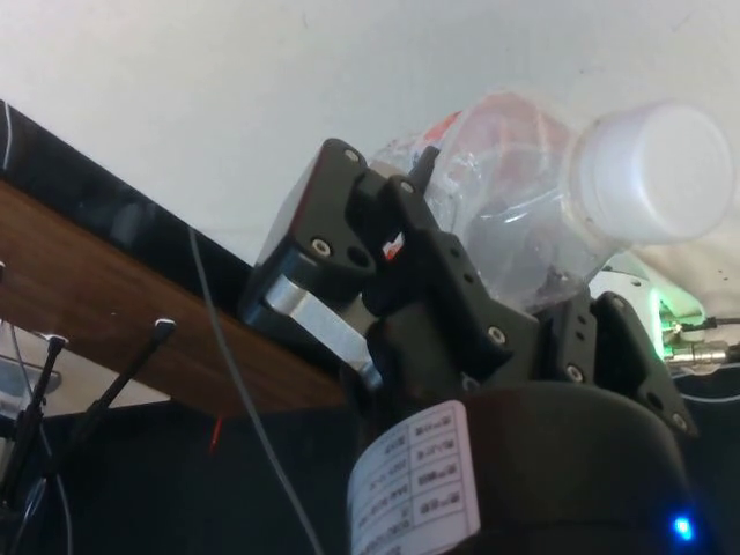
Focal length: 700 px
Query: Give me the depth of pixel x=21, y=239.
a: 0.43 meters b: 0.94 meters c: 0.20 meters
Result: b
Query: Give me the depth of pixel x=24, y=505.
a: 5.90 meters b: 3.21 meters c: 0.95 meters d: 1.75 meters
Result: c
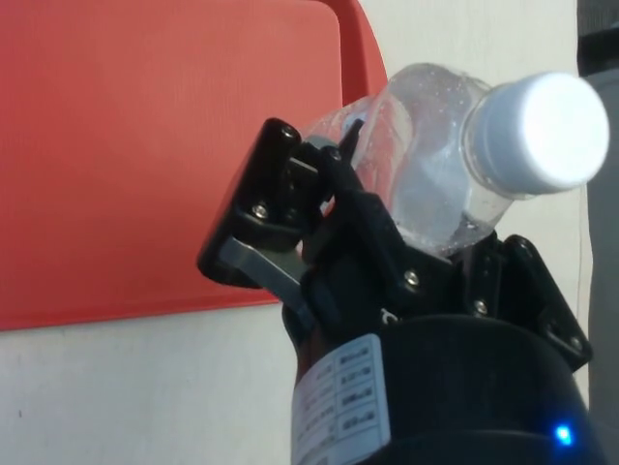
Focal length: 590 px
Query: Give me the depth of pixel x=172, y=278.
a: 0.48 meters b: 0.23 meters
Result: a
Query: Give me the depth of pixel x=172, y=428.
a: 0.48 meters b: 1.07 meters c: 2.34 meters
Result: a
